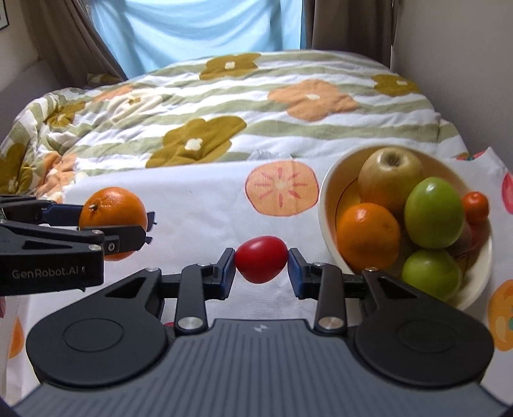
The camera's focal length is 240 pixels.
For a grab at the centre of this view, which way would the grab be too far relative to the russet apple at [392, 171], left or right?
left

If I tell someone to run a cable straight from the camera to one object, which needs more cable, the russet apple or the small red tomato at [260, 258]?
the russet apple

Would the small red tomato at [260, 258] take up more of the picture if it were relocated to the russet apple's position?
no

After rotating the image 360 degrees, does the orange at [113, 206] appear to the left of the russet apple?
yes

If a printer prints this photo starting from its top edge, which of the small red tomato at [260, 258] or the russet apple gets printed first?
the russet apple

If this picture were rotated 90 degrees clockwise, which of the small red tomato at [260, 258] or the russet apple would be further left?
the small red tomato

